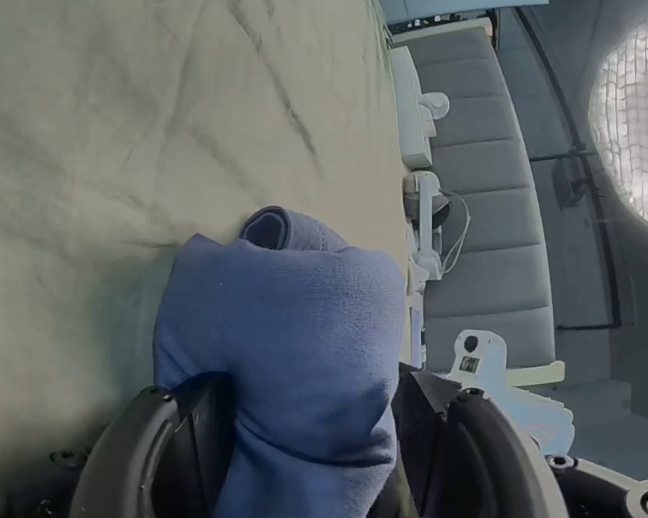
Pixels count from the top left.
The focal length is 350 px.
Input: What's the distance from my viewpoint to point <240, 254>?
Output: It's about 9.6 centimetres away.
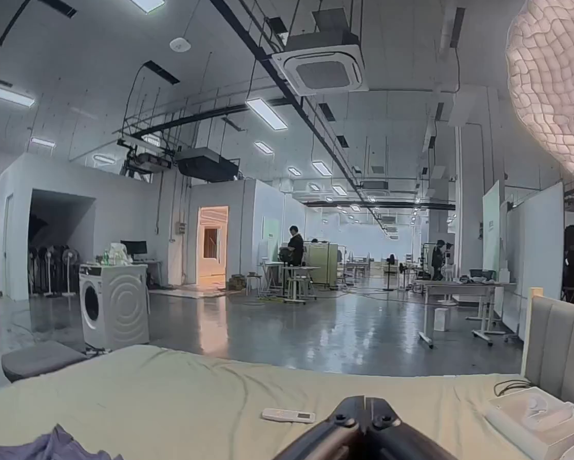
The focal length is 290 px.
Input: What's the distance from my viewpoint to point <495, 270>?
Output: It's about 320.8 centimetres away.
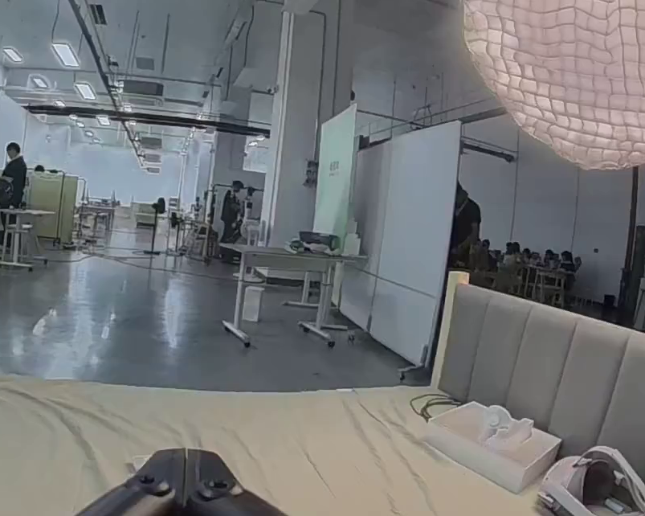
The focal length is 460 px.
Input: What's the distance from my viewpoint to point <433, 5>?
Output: It's about 725.1 centimetres away.
